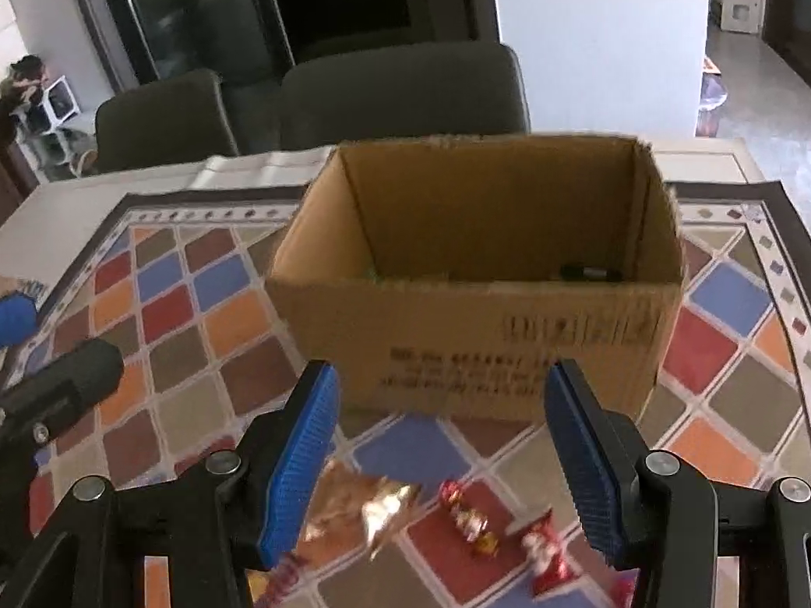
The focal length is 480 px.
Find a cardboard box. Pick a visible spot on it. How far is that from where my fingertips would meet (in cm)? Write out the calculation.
Where the fingertips would meet: pixel (445, 373), depth ≈ 12.9 cm
Cardboard box: pixel (415, 268), depth ≈ 43.3 cm
Ahead = object depth - fingertip depth = 43.3 - 12.9 = 30.4 cm
Right of the fingertips ≈ -2.5 cm
Down from the fingertips ≈ -1.2 cm
Straight-line distance = sqrt(ahead^2 + right^2 + down^2) = sqrt(30.4^2 + (-2.5)^2 + (-1.2)^2) = 30.5 cm
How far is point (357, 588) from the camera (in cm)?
25.2
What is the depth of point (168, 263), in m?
0.54
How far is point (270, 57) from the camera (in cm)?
152.6
